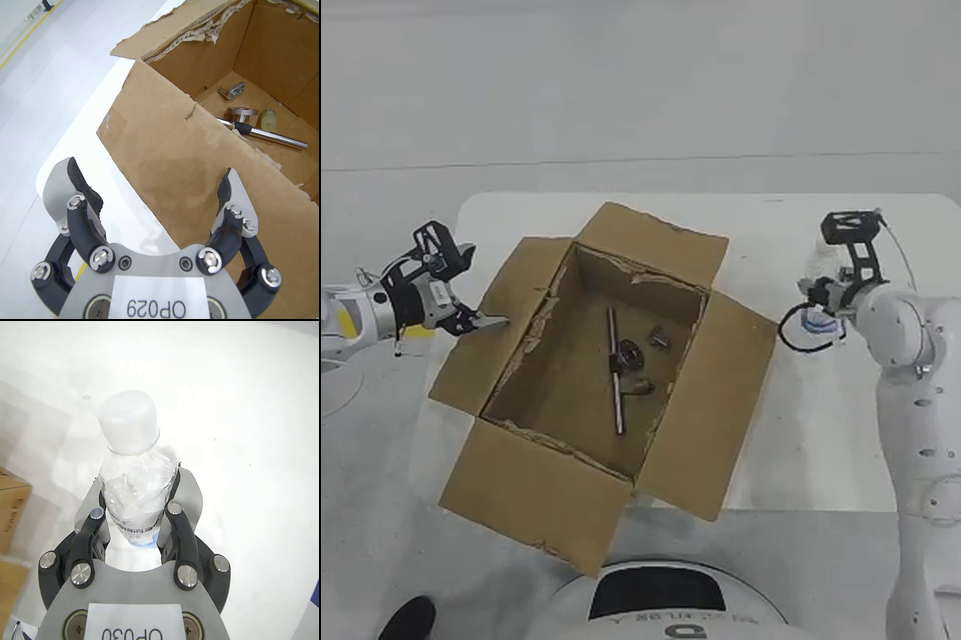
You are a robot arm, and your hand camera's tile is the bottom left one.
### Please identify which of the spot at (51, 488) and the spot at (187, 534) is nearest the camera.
the spot at (187, 534)

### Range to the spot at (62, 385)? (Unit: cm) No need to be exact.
about 20 centimetres

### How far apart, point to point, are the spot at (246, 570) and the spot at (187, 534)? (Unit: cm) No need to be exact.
about 25 centimetres

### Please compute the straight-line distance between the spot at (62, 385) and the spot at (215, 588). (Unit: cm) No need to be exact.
about 29 centimetres

